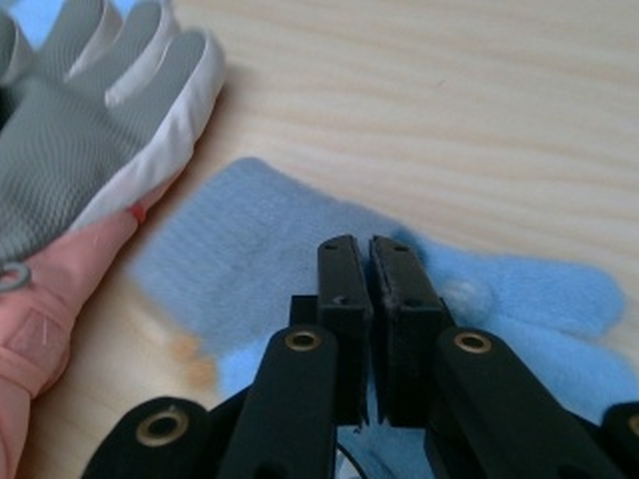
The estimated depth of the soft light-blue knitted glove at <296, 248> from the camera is fifteen centimetres.
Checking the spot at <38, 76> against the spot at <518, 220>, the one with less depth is the spot at <518, 220>.
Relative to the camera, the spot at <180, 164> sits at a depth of fifteen centimetres.
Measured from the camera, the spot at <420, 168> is sixteen centimetres away.
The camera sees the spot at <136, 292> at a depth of fifteen centimetres.
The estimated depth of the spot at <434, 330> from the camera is eight centimetres.
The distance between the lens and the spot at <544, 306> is thirteen centimetres.
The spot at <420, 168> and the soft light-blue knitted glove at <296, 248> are five centimetres apart.
